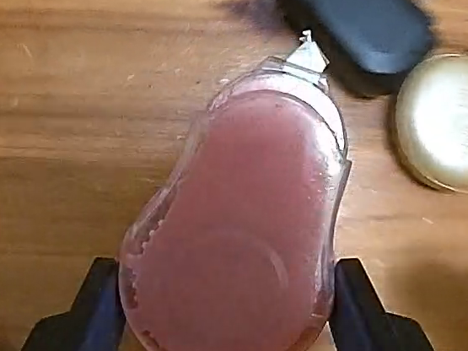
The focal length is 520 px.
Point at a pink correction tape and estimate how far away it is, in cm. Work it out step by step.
Location: (228, 259)
Opposite edges: (177, 163), (332, 258)
Span in pixels = √((332 − 177)² + (258 − 163)²) = 182 px
Real span ≈ 3.9 cm
Distance from the camera = focal length × real span / span in pixels = 520 × 3.9 / 182 = 11.1 cm
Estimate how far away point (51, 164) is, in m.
0.18
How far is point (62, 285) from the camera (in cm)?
17.9
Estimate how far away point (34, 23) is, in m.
0.19
